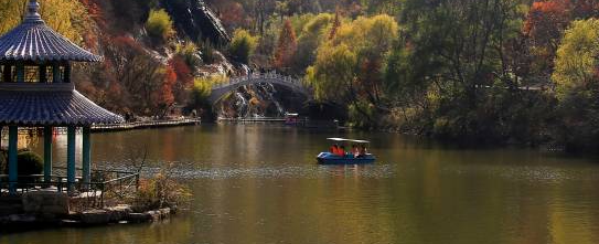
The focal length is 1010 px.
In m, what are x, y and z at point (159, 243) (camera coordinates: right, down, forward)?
(-3.90, 3.38, 27.95)

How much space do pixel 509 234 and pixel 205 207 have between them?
35.5 ft

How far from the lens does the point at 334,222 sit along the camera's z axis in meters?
32.6

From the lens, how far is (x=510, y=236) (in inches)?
1190

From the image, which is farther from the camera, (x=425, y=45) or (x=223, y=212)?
(x=425, y=45)

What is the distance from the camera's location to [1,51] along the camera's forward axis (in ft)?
100

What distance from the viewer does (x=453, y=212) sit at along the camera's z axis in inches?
1387

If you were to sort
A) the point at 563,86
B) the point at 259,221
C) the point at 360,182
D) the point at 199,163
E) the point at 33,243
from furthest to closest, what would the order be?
the point at 563,86, the point at 199,163, the point at 360,182, the point at 259,221, the point at 33,243

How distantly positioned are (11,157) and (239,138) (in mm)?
47664

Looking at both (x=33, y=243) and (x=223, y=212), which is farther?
(x=223, y=212)

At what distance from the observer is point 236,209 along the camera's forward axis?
35.2 meters

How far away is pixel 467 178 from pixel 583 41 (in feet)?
84.6

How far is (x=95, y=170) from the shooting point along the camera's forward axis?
33.3 meters

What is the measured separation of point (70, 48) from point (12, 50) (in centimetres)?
176

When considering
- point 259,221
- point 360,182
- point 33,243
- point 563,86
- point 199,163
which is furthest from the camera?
point 563,86

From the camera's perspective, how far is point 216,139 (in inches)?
2985

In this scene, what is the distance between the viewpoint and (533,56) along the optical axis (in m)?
79.6

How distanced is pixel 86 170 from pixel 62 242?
5.20 m

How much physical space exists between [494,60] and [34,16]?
53314 millimetres

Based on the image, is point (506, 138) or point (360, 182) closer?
point (360, 182)

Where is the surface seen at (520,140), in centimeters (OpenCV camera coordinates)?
(1600, 136, 7292)

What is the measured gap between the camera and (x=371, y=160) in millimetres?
55172

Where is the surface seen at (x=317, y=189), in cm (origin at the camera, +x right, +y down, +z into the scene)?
(74, 282, 4211)
